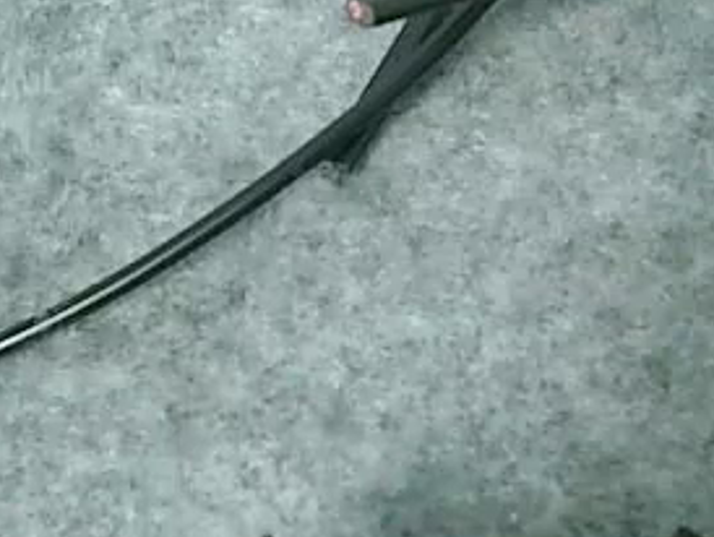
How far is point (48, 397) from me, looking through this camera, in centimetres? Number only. 13.9
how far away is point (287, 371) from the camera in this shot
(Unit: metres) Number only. 0.136
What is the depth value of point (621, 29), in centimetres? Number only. 14.3
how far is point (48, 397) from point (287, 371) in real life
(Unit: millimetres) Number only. 29
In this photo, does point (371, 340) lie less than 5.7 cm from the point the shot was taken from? no
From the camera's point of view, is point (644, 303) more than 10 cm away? yes
